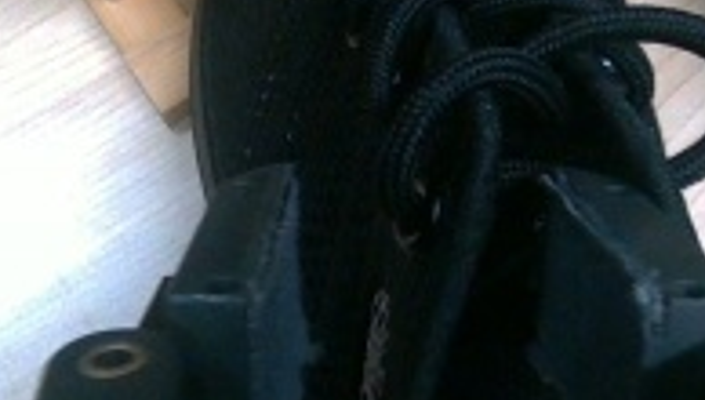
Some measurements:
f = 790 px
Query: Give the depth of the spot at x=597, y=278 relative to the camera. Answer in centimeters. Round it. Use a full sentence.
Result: Looking through the camera, the spot at x=597, y=278 is about 9 cm away.
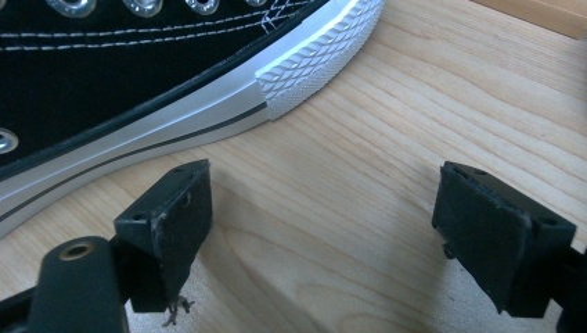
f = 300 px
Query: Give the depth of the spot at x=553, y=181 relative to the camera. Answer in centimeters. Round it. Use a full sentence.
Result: Looking through the camera, the spot at x=553, y=181 is about 11 cm away.
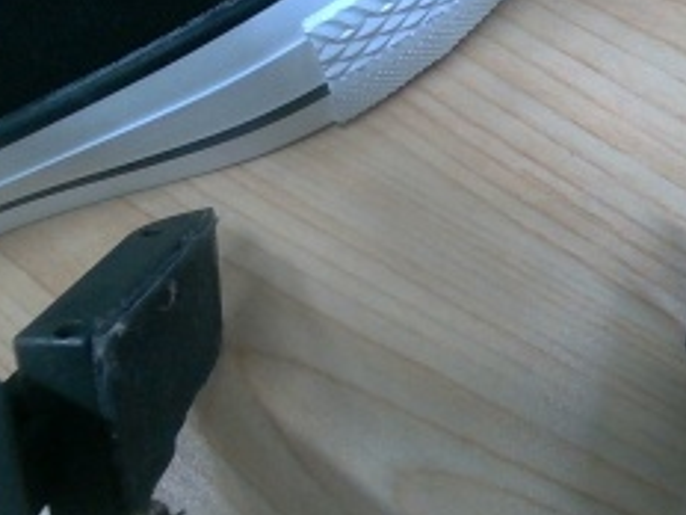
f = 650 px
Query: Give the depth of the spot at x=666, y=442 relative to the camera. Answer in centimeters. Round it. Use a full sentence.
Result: Looking through the camera, the spot at x=666, y=442 is about 9 cm away.
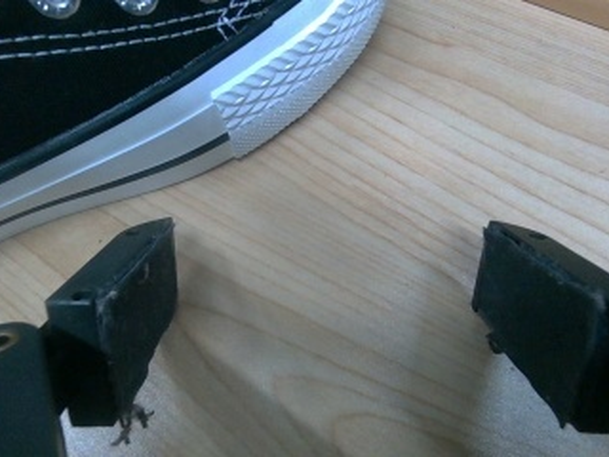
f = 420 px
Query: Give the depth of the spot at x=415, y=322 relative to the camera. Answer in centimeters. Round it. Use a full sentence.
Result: Looking through the camera, the spot at x=415, y=322 is about 10 cm away.
